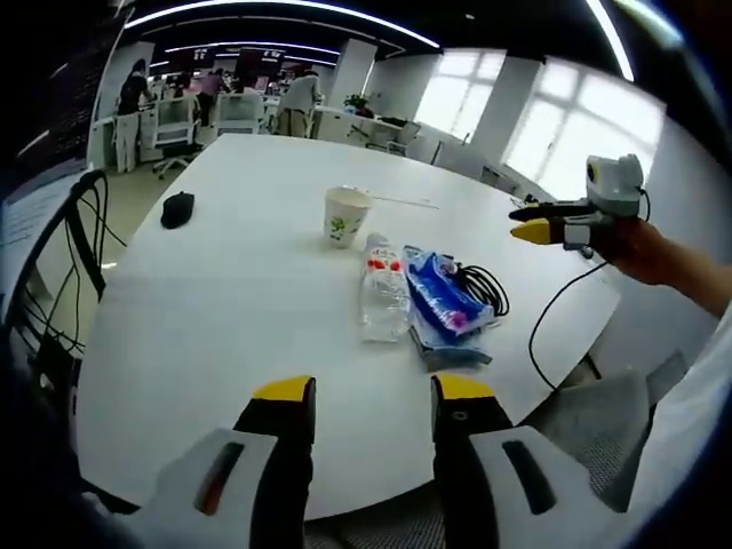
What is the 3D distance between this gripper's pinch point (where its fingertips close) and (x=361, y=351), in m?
0.140

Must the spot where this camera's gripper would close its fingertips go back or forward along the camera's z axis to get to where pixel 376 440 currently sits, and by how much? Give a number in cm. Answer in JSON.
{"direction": "forward", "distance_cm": 6.1}

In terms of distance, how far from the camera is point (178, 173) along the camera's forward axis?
1.845 metres

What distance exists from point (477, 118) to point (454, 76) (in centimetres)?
121.7

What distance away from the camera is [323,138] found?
9.335 feet

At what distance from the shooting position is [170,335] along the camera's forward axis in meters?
0.186

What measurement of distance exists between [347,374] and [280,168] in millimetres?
578

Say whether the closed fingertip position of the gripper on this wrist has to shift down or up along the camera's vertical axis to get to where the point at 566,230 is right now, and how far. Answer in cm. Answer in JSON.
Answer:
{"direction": "up", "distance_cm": 9.6}

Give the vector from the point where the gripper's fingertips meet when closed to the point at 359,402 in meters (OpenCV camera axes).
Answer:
(-0.010, 0.078, 0.088)

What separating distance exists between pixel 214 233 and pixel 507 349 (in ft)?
1.638

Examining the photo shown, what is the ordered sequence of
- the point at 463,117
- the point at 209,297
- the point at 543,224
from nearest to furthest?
the point at 543,224 → the point at 209,297 → the point at 463,117

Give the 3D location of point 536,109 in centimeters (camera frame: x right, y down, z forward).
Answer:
(201.2, -198.9, 192.7)

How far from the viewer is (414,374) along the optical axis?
0.831ft

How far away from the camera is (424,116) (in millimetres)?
3907

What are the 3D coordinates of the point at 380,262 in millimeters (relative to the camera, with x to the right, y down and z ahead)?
(9, -11, 301)

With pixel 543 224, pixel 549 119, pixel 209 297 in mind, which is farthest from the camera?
pixel 549 119

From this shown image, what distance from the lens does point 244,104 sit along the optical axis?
167.3cm

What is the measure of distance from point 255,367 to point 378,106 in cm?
643.7

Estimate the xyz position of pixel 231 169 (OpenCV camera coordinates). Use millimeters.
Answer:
(-370, -266, 513)

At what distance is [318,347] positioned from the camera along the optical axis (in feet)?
0.809

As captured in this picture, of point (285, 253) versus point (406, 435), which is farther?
point (285, 253)

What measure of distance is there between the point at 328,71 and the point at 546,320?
20.076ft

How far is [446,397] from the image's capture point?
8.2 cm

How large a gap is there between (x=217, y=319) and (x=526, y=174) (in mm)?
3119

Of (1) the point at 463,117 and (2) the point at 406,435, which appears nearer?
(2) the point at 406,435

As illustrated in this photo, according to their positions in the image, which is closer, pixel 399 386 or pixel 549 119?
pixel 399 386

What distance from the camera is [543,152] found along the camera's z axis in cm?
200.7
